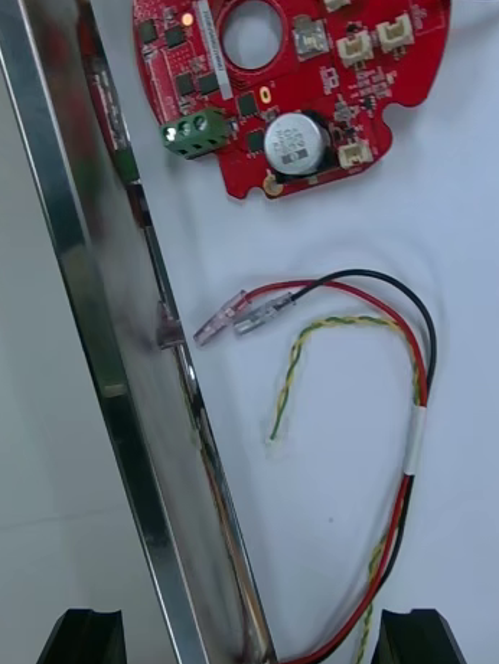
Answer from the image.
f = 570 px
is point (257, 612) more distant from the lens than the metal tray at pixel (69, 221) Yes.
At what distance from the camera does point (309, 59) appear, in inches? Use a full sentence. From the lens, point (309, 59) is about 6.3 inches away.
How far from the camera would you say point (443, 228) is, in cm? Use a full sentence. The range from the camera to point (443, 228) is 17.4 centimetres.
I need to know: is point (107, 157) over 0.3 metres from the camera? No.
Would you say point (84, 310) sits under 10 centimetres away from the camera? No.
